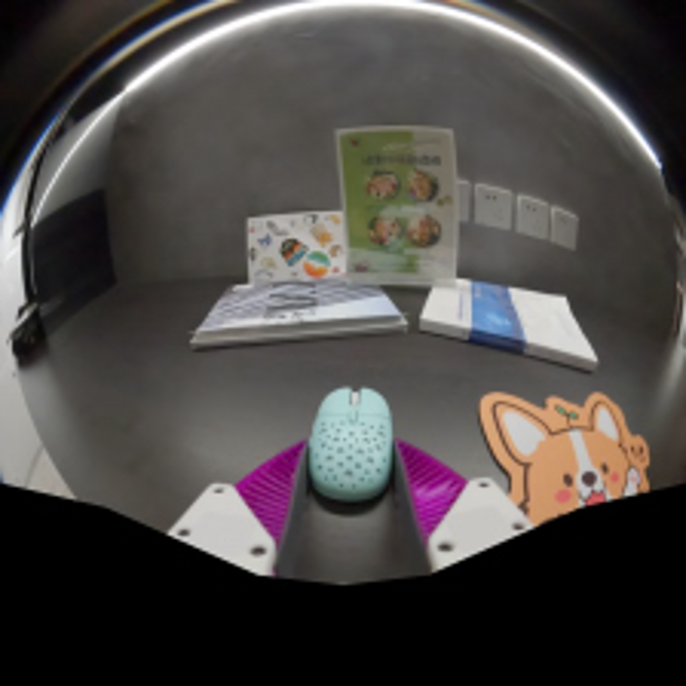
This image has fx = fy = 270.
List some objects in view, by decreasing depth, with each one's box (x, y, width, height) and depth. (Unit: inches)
white patterned card: [248, 211, 98, 74], 20.7 in
white wall socket: [456, 181, 16, 43], 17.5 in
white wall socket: [475, 184, 36, 46], 17.4 in
white wall socket: [518, 196, 33, 43], 16.9 in
striped book: [190, 279, 217, 70], 16.1 in
green menu sign: [337, 126, 122, 159], 16.1 in
white blue paper stack: [420, 279, 177, 92], 14.4 in

